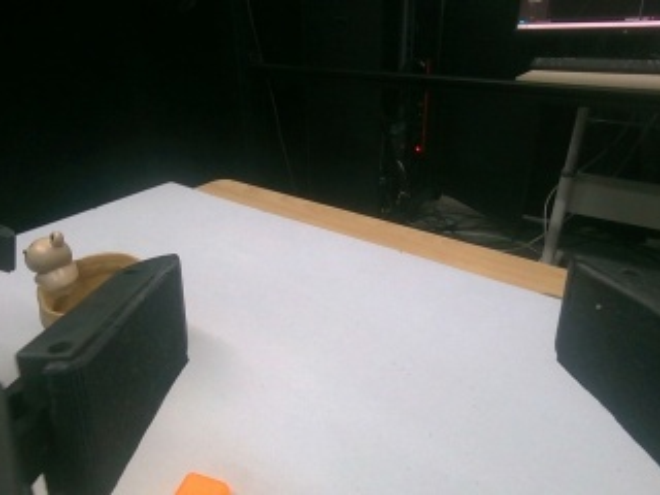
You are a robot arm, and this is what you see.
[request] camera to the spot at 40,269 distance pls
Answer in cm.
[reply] 28.4 cm
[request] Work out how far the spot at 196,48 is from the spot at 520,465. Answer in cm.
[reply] 142.8 cm
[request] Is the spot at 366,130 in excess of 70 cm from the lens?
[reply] Yes
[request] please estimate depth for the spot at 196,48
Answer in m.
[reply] 1.365 m
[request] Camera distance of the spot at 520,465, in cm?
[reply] 25.7 cm
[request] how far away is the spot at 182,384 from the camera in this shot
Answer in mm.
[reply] 315 mm
